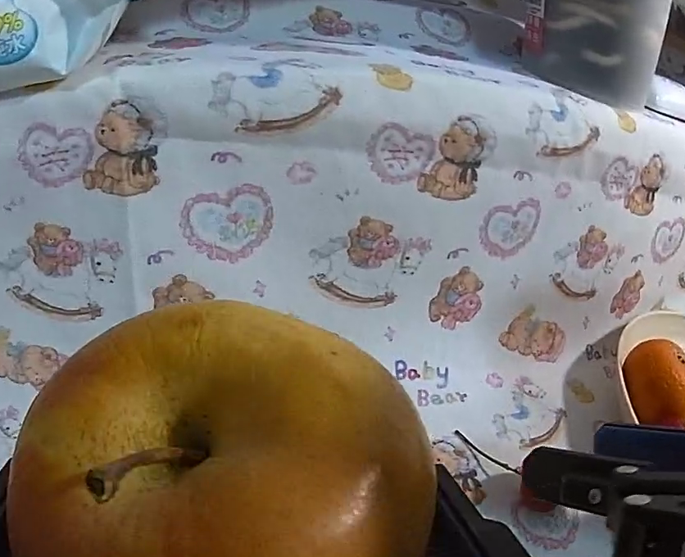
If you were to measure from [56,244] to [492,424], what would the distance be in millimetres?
215

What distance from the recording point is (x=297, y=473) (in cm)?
7.2

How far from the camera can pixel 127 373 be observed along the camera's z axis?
0.082 metres

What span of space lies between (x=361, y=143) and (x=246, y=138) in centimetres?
4.4

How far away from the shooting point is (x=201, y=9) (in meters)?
0.238

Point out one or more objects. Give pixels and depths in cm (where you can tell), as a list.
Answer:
- lidded plastic tub (610, 19)
- big yellow-brown pear (220, 502): 6.7 cm

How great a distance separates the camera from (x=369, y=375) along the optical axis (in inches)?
3.61

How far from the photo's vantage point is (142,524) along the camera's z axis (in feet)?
0.207

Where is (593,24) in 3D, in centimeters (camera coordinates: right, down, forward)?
(13.4, -12.7, 20.9)

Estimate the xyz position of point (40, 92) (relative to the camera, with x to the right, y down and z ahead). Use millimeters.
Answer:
(-102, -70, 146)

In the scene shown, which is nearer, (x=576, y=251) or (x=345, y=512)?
(x=345, y=512)

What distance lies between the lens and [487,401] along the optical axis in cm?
24.7

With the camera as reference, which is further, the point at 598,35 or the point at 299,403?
the point at 598,35

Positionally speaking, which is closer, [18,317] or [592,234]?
[18,317]

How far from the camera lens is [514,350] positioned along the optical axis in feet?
0.883

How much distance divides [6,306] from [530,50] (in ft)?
0.959

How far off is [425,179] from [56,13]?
15.3cm

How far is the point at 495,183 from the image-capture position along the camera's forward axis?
0.217 meters
